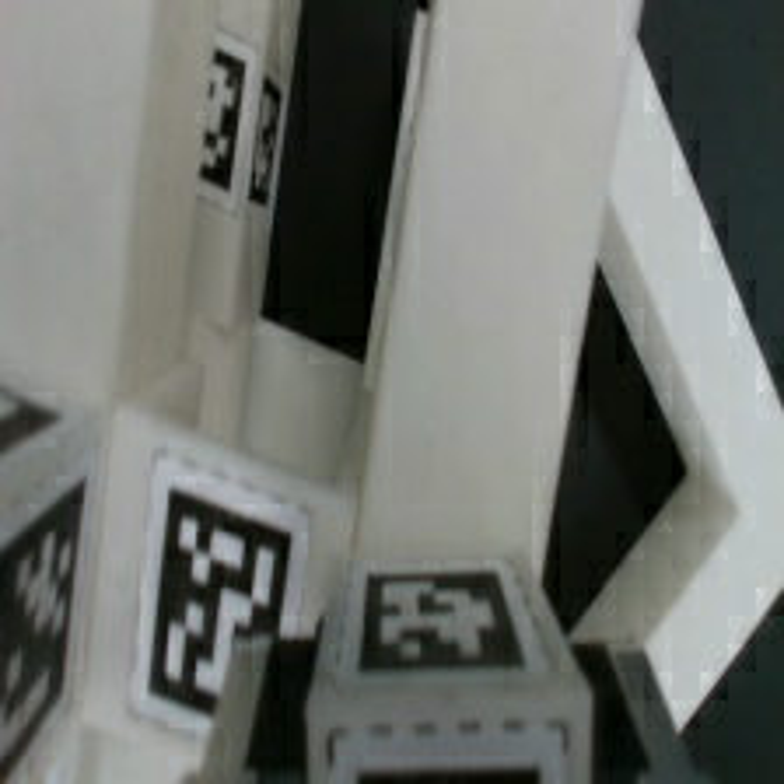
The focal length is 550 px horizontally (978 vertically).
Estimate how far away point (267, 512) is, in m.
0.089
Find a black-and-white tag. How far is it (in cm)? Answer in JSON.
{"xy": [225, 558], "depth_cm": 9.0}
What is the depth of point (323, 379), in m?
0.179
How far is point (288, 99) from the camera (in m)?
0.178
